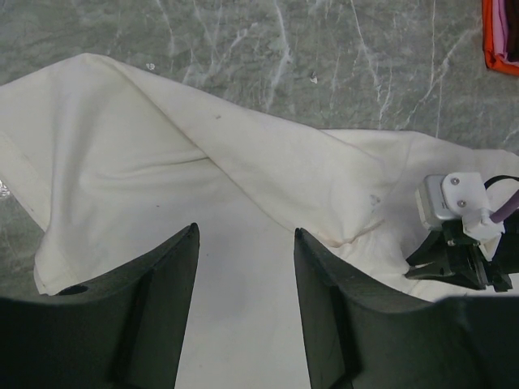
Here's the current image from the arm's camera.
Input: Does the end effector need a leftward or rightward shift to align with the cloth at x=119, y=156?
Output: left
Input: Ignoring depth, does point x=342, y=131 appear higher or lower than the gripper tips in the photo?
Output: higher
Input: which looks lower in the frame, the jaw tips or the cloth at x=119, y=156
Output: the jaw tips
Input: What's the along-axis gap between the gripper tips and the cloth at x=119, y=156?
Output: about 118 mm
